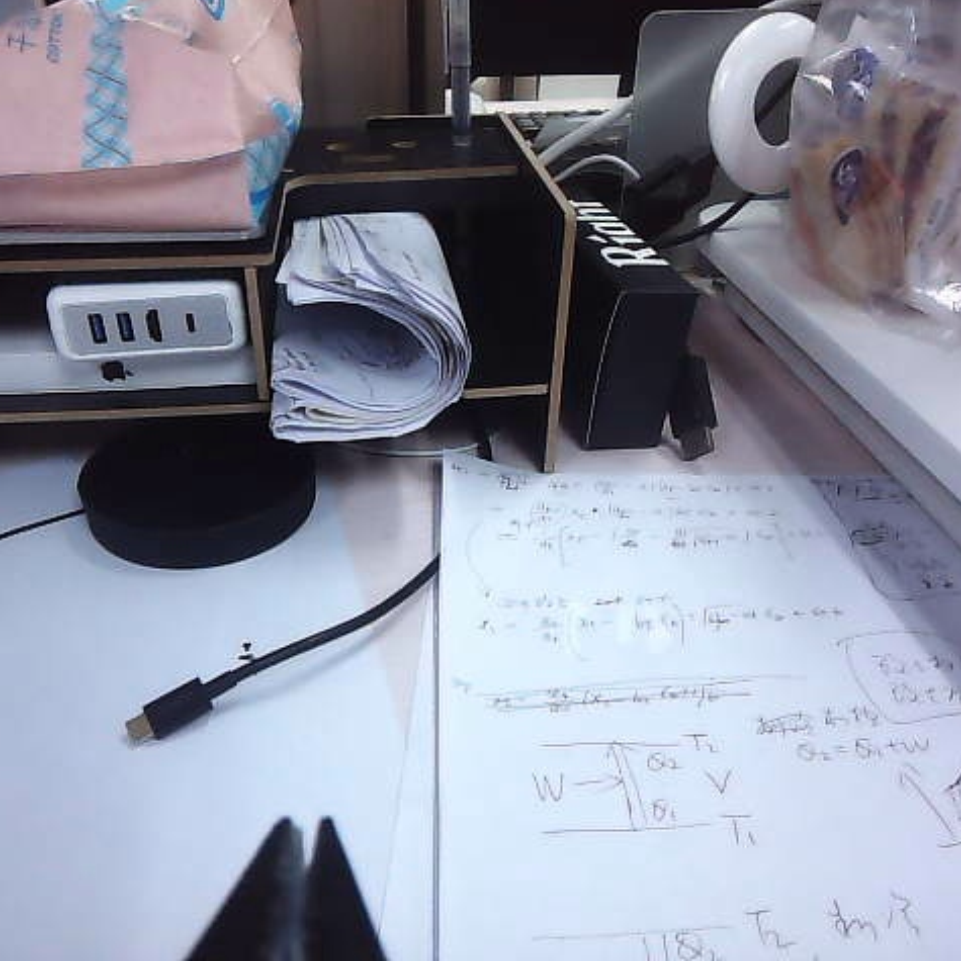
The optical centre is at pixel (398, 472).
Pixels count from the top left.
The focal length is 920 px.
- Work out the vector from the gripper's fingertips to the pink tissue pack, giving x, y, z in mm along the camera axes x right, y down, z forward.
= [-93, -169, 242]
